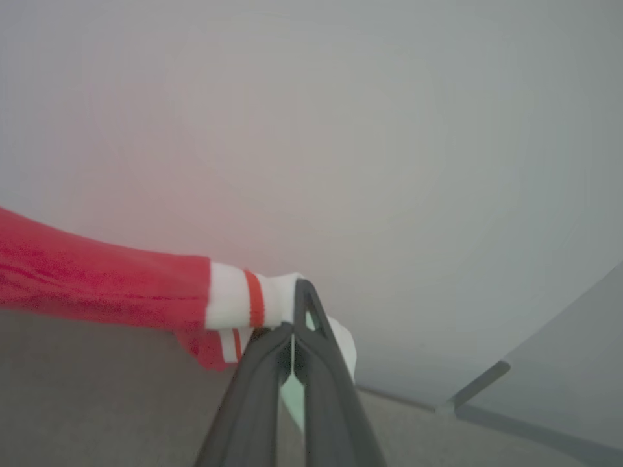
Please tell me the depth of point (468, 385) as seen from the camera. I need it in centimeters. 45.7
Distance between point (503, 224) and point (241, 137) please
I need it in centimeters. 25.0
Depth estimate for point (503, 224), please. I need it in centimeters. 30.5
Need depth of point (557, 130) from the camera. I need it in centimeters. 25.6
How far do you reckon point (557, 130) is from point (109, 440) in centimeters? 43.9
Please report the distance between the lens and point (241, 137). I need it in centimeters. 27.2
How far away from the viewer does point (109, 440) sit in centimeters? 25.0
